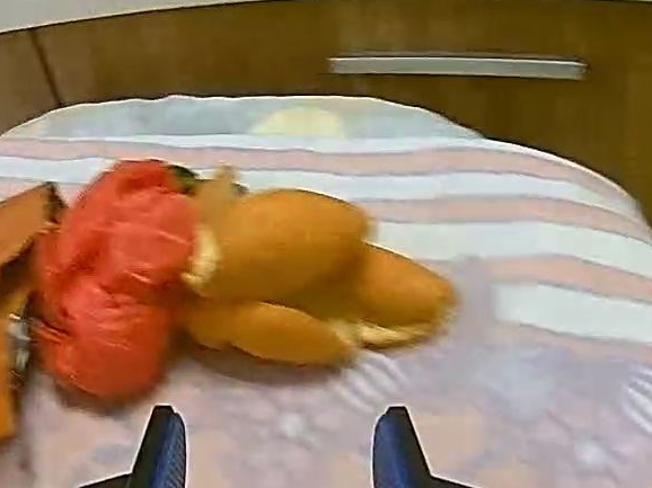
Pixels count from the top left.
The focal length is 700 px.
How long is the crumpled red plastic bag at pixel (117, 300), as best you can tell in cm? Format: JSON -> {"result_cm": 8.6}
